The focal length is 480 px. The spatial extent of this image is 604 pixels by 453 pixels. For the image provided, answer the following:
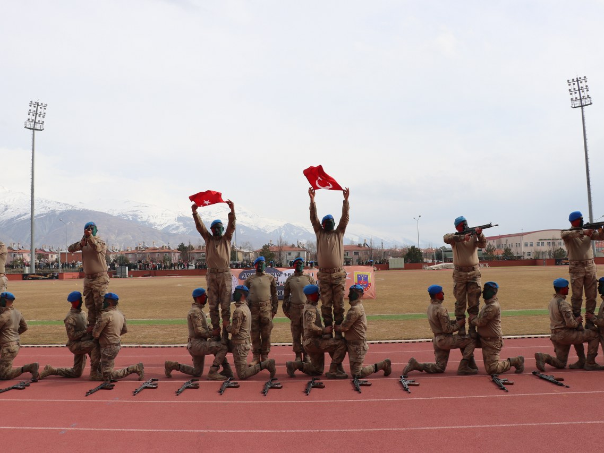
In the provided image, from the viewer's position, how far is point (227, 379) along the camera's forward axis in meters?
8.97

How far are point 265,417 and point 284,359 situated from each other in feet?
13.4

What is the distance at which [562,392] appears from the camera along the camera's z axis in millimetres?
7849

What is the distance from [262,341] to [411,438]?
4.29m

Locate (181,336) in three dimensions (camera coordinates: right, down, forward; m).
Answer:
(-3.52, 3.25, 14.19)

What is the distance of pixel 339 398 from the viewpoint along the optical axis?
7854 millimetres

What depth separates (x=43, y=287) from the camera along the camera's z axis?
41.8 meters

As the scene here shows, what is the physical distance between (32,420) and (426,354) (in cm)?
790

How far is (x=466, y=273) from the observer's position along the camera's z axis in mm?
9425

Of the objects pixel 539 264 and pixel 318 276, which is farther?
pixel 539 264

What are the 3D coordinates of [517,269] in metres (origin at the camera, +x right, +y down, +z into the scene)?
(25.48, 5.12, 57.74)

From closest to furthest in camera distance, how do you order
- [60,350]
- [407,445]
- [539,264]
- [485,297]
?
[407,445] < [485,297] < [60,350] < [539,264]

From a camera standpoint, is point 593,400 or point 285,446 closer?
point 285,446

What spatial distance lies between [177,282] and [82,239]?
3595cm

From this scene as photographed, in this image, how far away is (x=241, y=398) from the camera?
7.95 meters

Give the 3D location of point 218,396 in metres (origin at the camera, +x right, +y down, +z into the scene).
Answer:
(-1.39, 2.83, 8.02)

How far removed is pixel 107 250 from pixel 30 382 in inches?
114

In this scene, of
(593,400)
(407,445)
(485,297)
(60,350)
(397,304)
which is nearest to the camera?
(407,445)

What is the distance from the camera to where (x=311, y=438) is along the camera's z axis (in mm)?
6173

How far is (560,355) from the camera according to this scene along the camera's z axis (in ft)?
30.5

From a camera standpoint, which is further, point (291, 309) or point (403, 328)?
point (403, 328)

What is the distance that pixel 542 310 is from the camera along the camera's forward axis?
18.0m

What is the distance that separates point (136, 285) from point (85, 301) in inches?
1336
